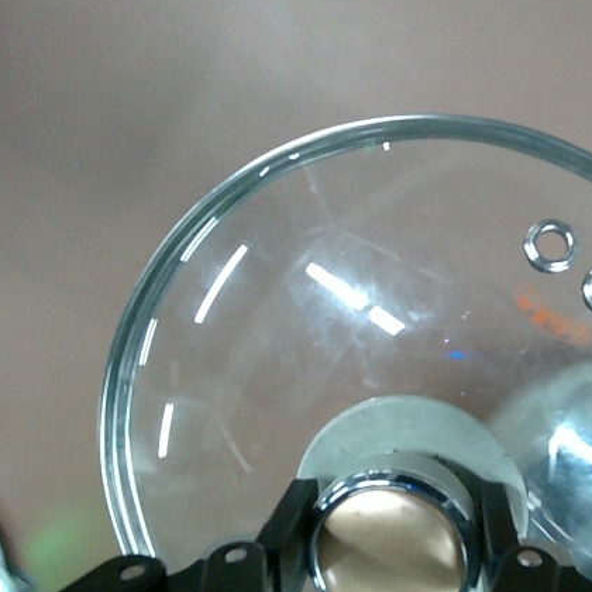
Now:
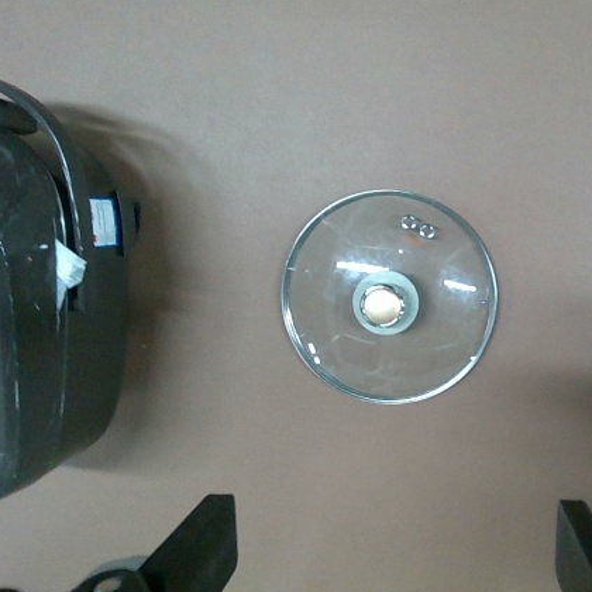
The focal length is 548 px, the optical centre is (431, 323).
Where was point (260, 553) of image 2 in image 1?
out of view
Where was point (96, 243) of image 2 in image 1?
out of view
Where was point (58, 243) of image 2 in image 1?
out of view
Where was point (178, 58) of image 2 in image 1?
out of view
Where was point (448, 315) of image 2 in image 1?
[211, 159]
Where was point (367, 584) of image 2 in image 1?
[29, 431]
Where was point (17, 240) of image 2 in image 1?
out of view
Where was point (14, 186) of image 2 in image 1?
out of view
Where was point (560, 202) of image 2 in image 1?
[384, 76]
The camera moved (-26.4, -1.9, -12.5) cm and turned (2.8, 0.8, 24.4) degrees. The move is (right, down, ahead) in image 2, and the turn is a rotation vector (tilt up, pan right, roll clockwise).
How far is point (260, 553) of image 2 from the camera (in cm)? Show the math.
Same point in image 1: out of view, so can't triangulate
Depth ≈ 68.1 cm
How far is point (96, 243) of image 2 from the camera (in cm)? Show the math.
Same point in image 1: out of view, so can't triangulate
Depth ≈ 49.9 cm
